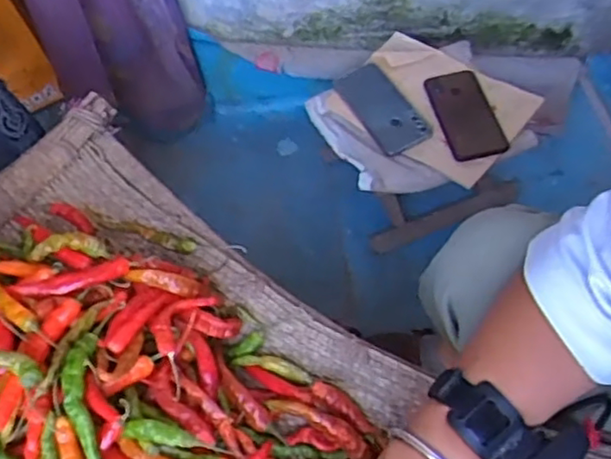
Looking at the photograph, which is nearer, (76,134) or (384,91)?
(76,134)

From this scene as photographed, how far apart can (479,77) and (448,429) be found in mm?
698

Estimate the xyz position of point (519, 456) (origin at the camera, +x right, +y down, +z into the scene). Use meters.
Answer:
(0.135, 0.143, 0.403)

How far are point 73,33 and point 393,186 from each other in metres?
0.546

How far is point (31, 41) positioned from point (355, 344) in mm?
872

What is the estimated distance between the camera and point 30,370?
0.480m

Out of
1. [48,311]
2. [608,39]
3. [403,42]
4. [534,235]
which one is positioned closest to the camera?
[534,235]

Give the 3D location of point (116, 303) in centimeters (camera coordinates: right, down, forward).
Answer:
(-16.2, 6.3, 54.8)

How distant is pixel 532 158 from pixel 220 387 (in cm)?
73.2

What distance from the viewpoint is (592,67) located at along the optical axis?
4.074 feet

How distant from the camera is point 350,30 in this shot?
1087 mm

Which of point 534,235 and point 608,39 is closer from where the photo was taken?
point 534,235

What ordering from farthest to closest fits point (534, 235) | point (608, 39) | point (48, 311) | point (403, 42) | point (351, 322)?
point (608, 39) > point (403, 42) > point (351, 322) > point (48, 311) > point (534, 235)

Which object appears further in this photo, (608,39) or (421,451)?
(608,39)

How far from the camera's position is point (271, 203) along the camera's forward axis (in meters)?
1.071

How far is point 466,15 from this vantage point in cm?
109.5

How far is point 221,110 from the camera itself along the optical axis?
1.191 metres

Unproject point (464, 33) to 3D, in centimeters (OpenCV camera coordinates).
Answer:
(28.0, -34.5, 112.7)

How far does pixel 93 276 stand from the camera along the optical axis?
550 mm

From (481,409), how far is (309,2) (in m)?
0.812

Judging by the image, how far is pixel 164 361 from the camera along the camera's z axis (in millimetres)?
529

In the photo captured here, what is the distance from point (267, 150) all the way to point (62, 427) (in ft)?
2.392

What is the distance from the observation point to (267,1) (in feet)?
3.383
